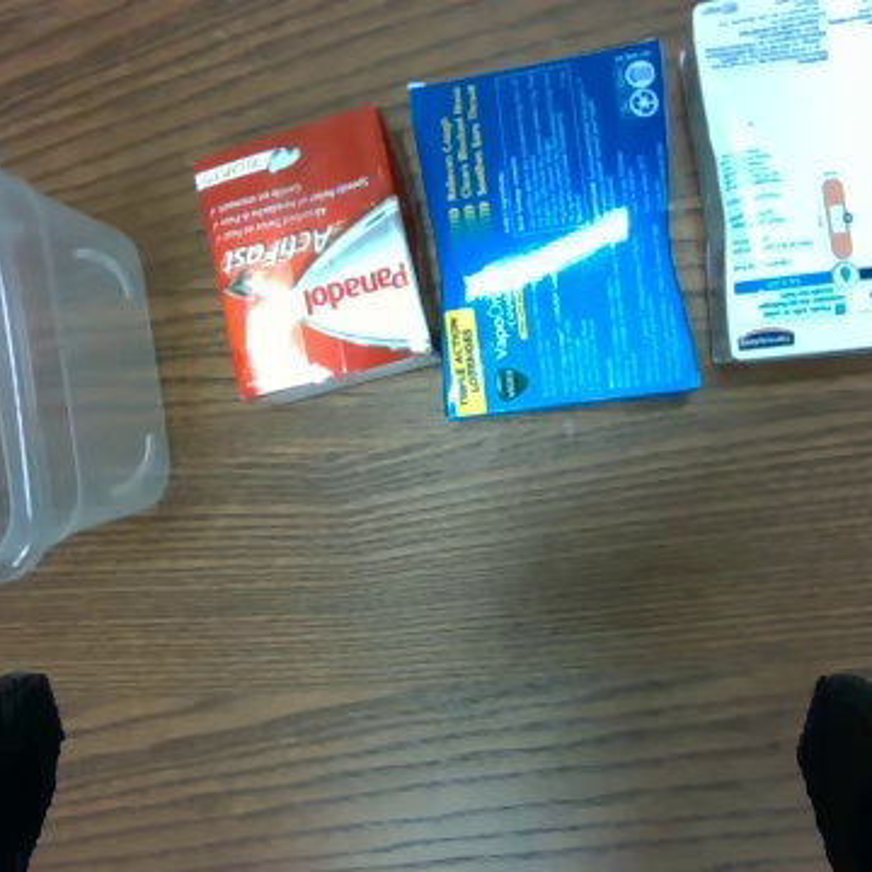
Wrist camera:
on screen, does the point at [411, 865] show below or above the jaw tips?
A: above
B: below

B

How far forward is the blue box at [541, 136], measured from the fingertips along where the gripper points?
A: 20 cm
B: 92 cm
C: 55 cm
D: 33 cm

A

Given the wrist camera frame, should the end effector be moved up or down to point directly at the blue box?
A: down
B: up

B

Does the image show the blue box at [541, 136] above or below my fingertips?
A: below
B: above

B

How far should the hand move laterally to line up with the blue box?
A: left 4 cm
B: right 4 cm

B

